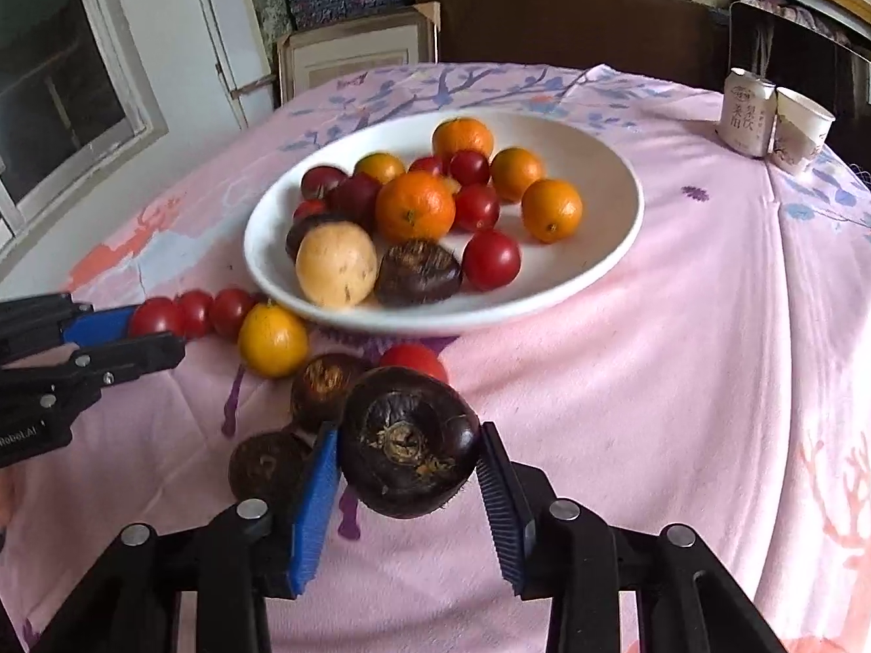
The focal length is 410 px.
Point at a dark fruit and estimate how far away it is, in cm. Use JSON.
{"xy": [408, 448], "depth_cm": 10.9}
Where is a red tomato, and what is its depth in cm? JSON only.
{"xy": [492, 256], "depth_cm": 19.0}
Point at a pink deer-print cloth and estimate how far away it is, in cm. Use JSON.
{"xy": [740, 383], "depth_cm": 14.7}
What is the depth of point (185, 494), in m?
0.163
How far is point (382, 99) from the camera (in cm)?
49.4
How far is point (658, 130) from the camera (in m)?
0.337
